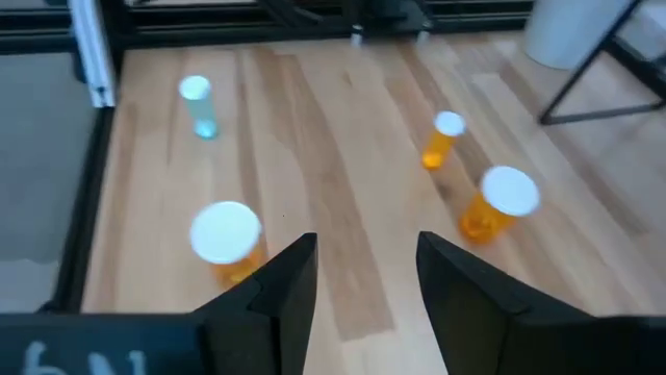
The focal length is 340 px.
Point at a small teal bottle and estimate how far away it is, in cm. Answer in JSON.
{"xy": [195, 84], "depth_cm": 31.7}
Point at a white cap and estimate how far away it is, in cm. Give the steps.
Location: (225, 230)
Endpoints: (200, 257), (249, 208)
Apparent size = √((249 - 200)² + (257 - 208)²) = 69 px
Real size ≈ 4.5 cm
Depth = focal length · real size / apparent size = 340 · 4.5 / 69 = 22.2 cm
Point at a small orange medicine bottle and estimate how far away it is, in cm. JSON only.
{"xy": [450, 121], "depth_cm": 32.2}
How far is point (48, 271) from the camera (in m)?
0.263
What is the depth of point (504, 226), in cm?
29.2
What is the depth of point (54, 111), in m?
0.363
